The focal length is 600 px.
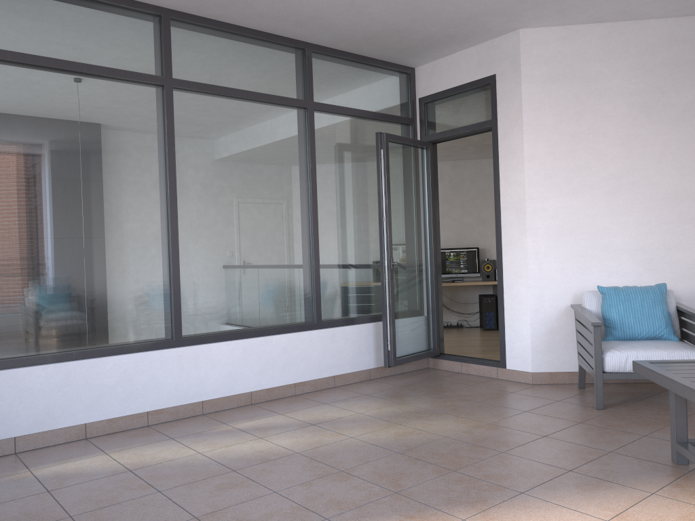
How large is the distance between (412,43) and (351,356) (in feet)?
8.98

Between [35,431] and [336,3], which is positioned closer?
[35,431]

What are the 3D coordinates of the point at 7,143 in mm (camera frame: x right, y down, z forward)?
(-2052, -706, 3628)

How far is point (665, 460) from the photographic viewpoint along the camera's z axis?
10.0 ft

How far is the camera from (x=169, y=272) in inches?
167

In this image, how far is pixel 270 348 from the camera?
4.69 meters

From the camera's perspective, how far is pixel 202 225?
442cm

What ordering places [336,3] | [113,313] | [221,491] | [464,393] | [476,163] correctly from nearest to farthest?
[221,491], [113,313], [336,3], [464,393], [476,163]

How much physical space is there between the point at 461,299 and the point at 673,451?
22.1 feet

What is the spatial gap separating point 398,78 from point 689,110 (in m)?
2.48

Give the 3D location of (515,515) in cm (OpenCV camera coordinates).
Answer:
(69, 105, 248)

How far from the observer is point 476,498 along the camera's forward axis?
266 cm

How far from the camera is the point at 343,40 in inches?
197

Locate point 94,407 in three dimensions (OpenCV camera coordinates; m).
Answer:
(-1.62, 0.94, 3.85)

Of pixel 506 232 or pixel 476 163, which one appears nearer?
pixel 506 232

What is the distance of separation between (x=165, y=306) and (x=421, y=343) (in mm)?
2401

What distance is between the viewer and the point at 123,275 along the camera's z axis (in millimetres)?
4047

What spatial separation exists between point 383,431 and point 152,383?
1.60 meters

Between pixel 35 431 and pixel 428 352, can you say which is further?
pixel 428 352

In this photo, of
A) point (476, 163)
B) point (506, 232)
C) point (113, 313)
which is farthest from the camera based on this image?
point (476, 163)

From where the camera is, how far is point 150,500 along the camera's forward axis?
2.78 metres

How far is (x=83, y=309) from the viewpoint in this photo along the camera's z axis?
388 cm

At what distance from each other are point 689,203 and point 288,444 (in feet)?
11.9
